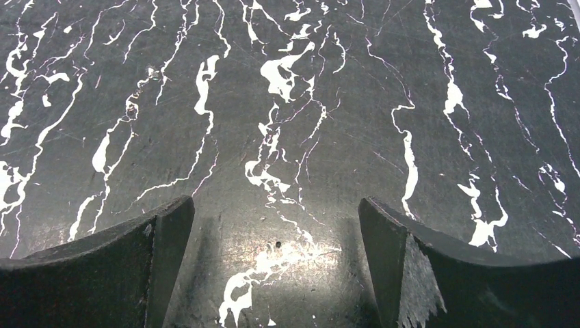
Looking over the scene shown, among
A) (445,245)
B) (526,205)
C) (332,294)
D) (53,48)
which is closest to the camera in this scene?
(445,245)

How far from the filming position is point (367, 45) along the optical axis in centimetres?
23.0

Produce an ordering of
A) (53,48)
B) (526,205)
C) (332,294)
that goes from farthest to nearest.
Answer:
(53,48), (526,205), (332,294)

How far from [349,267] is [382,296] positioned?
0.165 ft

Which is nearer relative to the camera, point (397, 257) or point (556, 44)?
point (397, 257)

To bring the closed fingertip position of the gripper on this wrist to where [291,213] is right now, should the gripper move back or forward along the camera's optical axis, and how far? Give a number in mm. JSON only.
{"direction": "forward", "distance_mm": 27}

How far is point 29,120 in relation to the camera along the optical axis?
19.9cm

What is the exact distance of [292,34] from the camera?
0.233 metres

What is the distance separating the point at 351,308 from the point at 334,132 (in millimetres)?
107

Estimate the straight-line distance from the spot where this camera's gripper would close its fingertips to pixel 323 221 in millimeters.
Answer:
40

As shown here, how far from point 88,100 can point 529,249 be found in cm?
29.8

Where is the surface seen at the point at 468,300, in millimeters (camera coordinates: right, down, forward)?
(37, 28, 61)

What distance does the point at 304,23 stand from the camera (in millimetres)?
238

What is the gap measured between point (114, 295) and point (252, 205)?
0.334 ft

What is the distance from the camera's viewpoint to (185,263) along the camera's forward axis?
6.49 inches

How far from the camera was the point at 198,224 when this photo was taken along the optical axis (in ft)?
0.569

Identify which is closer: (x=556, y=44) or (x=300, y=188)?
(x=300, y=188)

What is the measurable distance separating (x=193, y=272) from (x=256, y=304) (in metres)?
0.039

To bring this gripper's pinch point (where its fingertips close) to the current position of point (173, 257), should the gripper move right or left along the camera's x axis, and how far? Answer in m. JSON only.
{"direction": "left", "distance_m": 0.040}

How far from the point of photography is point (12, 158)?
0.188 meters

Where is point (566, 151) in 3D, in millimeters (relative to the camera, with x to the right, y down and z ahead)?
(184, -10, 196)

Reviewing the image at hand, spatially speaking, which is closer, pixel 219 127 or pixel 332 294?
pixel 332 294

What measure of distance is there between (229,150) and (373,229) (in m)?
0.106

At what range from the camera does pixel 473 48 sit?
0.230m

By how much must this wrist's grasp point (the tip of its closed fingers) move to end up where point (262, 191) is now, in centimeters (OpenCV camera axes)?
(-0.9, -0.3, 3.3)

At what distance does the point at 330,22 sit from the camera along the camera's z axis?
23.9 centimetres

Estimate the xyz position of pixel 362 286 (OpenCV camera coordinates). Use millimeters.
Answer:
(39, 65, 161)
